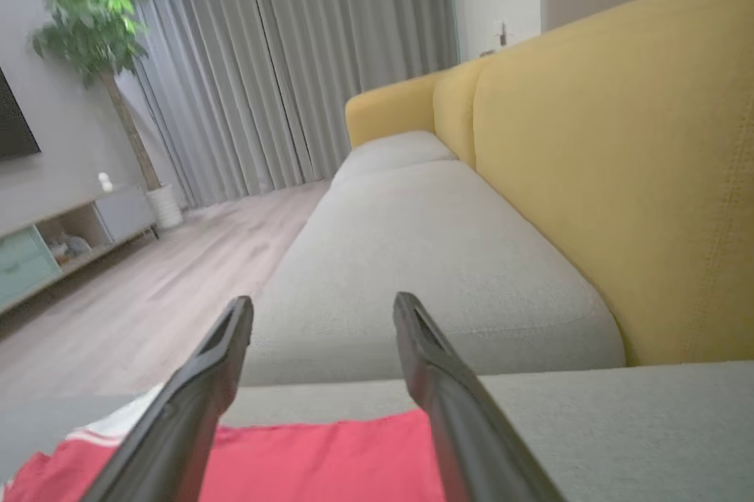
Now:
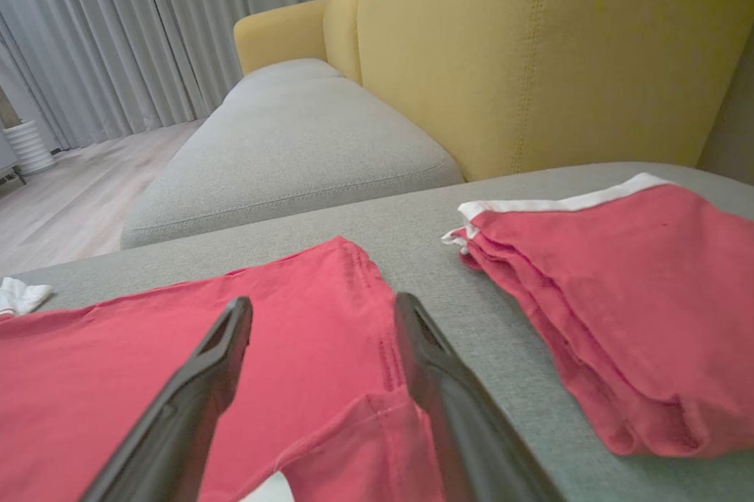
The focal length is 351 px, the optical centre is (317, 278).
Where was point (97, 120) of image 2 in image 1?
[221, 183]
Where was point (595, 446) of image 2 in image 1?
out of view
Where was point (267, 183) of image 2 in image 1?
[381, 318]
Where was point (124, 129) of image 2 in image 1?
[241, 191]
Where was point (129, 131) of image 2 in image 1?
[246, 193]
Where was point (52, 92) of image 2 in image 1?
[187, 160]
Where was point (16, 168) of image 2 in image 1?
[152, 225]
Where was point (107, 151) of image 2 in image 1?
[226, 212]
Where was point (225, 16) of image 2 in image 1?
[338, 91]
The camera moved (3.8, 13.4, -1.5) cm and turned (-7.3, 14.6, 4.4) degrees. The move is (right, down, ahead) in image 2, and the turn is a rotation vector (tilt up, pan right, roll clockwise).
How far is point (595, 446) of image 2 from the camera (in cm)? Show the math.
In image 1: out of view, so can't triangulate
Depth by eye ≈ 13.1 cm
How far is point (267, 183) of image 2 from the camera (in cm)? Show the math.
In image 1: (381, 318)
Lens distortion: small
With the camera's turn undone = (381, 318) rotated by (7.3, -14.6, -4.4) degrees = (292, 271)
Shift in y = 271 − 183 = 88 px
Pixels from centre = 271 − 278 = -7 px
Depth = (focal length × move down − pixels from centre × move ahead) / shift = (351 × 13.4 − (-7) × (-1.5)) / 88 = (4703.4 − 10.5) / 88 = 4692.9 / 88 = 53.3 cm
